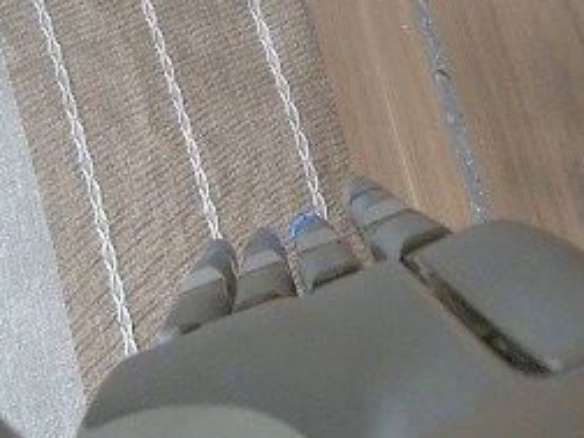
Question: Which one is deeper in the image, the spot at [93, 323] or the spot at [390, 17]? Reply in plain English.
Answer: Probably the spot at [93, 323].

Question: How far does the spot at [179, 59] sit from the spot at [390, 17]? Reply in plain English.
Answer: Looks like 0.237 m.

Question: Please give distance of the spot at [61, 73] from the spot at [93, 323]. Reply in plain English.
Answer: approx 0.229 m

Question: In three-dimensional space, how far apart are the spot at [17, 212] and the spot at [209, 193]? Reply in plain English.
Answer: Best guess: 0.186 m.

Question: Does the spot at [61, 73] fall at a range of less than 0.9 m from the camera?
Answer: Yes.

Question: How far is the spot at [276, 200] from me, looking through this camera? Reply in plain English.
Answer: The camera is 0.499 m from the spot at [276, 200].

